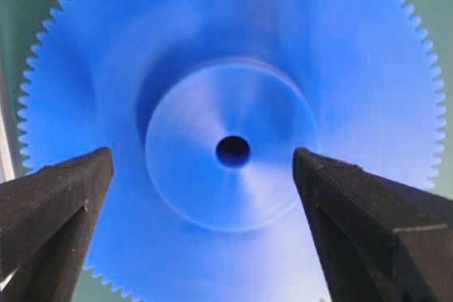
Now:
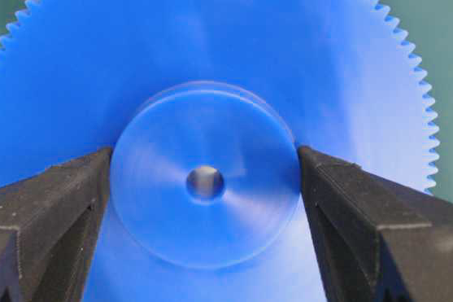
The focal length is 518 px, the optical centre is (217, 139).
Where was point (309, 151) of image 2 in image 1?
moved
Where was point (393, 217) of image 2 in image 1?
on the gripper
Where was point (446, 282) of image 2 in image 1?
on the gripper
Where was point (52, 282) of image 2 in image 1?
on the gripper
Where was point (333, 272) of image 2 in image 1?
on the gripper
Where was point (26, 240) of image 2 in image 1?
on the gripper
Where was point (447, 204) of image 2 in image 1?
on the gripper
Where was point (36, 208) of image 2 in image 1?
on the gripper
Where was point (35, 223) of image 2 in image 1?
on the gripper
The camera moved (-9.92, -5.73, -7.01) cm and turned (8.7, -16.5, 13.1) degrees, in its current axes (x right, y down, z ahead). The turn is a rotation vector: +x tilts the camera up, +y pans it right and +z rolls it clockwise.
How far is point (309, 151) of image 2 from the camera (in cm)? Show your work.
In image 1: it moved, so can't triangulate
Depth by eye ≈ 15.6 cm
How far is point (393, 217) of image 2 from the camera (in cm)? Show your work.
In image 1: it moves with the camera, so can't triangulate
Depth by eye ≈ 10.1 cm
